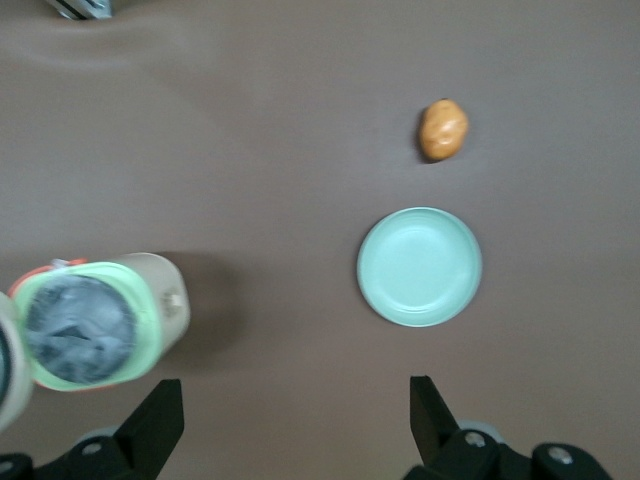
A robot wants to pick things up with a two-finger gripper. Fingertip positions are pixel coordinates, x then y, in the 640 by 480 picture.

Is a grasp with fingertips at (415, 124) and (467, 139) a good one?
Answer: Yes

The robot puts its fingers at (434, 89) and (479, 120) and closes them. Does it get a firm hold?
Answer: No

